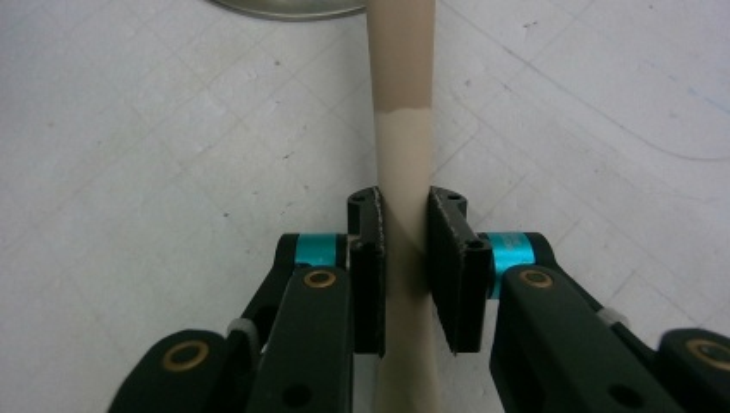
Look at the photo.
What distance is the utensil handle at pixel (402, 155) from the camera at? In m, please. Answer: Approximately 0.085 m.
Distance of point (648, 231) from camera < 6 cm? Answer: Nope.
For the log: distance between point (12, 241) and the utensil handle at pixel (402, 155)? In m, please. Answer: Approximately 0.128 m.
